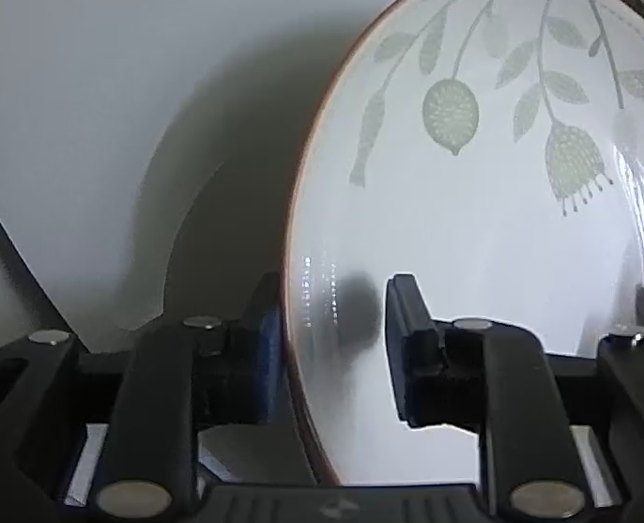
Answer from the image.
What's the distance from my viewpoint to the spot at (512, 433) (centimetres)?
I'd estimate 7.9 centimetres.
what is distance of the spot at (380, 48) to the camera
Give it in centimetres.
Roughly 17.6 centimetres.
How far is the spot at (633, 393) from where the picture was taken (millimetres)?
Close to 85 millimetres.
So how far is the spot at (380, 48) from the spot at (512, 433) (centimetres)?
They're about 12.3 centimetres apart.
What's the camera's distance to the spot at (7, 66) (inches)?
Looks like 7.7 inches.
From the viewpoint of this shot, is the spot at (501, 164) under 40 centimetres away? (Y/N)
Y
